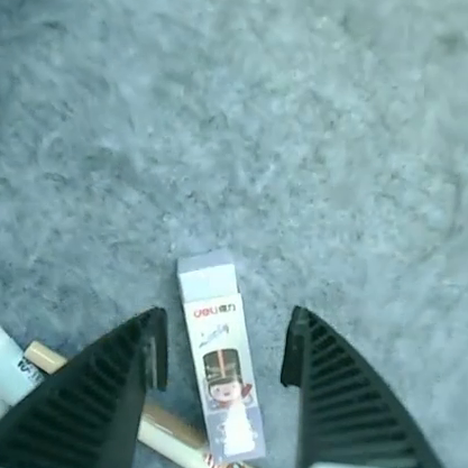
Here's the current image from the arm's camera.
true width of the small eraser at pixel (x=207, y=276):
0.016 meters
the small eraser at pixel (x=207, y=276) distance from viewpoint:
0.136 meters
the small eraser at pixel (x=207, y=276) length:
0.062 meters
